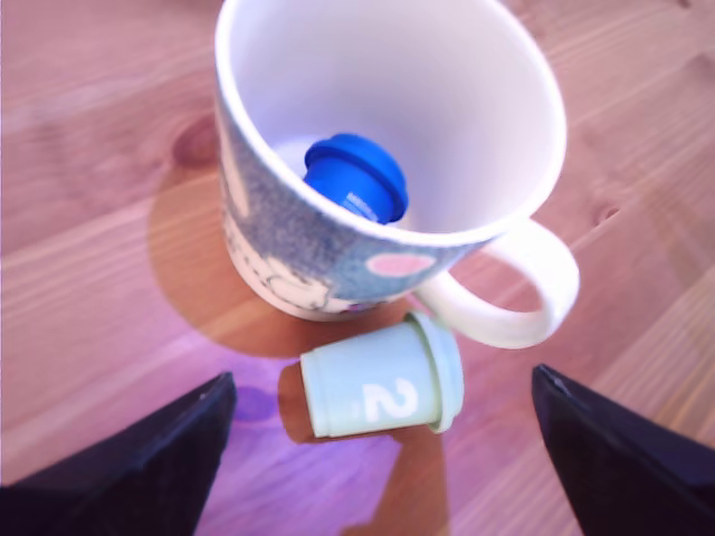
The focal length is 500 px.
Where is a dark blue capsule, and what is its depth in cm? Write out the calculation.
Position in the image: (354, 179)
Edge pixels: (310, 147), (408, 203)
Size in pixels = √((408 − 310)² + (203 − 147)²) = 113 px
True size ≈ 3.5 cm
Depth = focal length × true size ÷ size in pixels = 500 × 3.5 ÷ 113 = 15.5 cm
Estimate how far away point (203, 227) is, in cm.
16.9
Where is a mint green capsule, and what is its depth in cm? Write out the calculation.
Position in the image: (380, 391)
Edge pixels: (305, 392), (460, 366)
Size in pixels = √((460 − 305)² + (392 − 366)²) = 157 px
True size ≈ 4.4 cm
Depth = focal length × true size ÷ size in pixels = 500 × 4.4 ÷ 157 = 14.0 cm
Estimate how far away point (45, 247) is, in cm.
15.2
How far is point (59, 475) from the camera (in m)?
0.080
